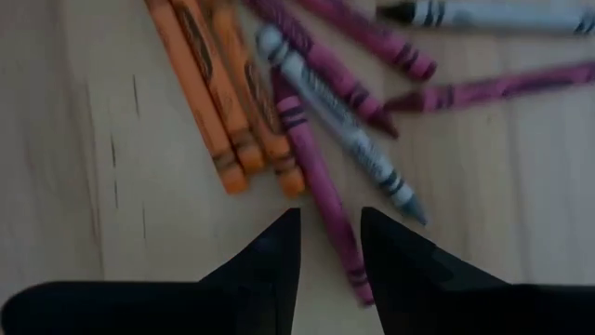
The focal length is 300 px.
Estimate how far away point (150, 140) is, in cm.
10.8
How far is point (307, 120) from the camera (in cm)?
10.8
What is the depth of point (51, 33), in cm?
10.6
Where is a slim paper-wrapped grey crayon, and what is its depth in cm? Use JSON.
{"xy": [496, 15], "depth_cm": 11.0}
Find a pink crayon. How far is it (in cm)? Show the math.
Position in the image: (290, 110)
Edges: (274, 69), (369, 304)
Size in pixels = √((369 - 274)² + (304 - 69)²) = 253 px
Actual size ≈ 9.1 cm
Depth = focal length × actual size / size in pixels = 300 × 9.1 / 253 = 10.8 cm
